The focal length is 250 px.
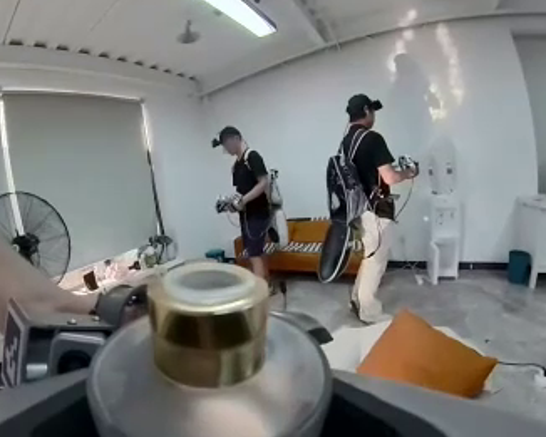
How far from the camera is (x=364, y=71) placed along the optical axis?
2871mm

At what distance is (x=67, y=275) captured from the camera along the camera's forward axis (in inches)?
80.16

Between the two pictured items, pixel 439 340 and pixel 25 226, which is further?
pixel 25 226

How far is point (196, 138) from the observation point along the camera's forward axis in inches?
147.71

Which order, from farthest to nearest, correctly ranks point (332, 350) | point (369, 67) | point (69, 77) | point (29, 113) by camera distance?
point (369, 67)
point (69, 77)
point (29, 113)
point (332, 350)

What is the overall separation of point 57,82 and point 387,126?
12.002 feet

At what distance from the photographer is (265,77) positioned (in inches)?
133.96

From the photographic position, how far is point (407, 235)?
9.673 ft

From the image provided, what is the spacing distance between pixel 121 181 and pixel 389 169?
2.83 m

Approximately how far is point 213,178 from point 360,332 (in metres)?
3.30

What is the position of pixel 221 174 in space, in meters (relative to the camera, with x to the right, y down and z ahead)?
(-0.790, -0.704, 3.966)

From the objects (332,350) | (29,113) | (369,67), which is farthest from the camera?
(369,67)

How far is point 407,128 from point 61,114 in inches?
149.84

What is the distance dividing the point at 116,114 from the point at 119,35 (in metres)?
1.00

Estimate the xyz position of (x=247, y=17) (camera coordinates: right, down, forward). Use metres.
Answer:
(-0.130, -1.641, 1.819)

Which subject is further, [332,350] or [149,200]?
[149,200]

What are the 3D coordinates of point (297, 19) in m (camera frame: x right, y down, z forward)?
(0.331, -1.998, 2.297)

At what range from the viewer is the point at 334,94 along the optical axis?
10.091ft

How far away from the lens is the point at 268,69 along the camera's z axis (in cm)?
336.3

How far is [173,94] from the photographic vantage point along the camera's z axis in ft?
11.12

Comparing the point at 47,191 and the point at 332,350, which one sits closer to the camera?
the point at 332,350

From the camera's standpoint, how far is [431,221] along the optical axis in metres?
2.60

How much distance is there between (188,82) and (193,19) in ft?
4.73
